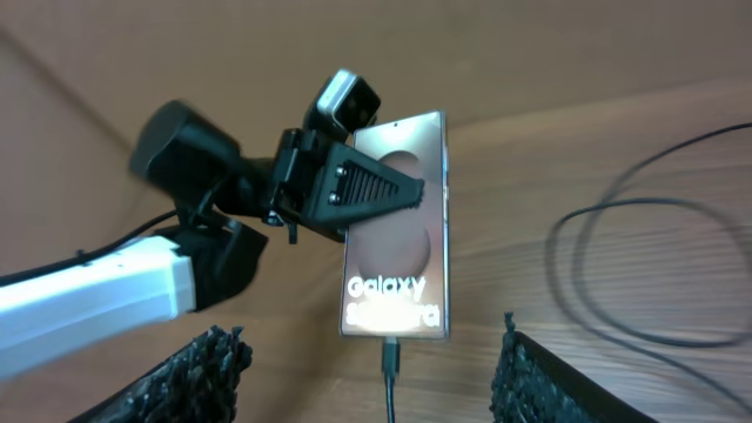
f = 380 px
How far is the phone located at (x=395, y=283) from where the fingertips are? 160mm
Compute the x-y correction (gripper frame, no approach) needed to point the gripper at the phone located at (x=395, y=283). 14mm to the right / 79mm down
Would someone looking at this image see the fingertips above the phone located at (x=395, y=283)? no
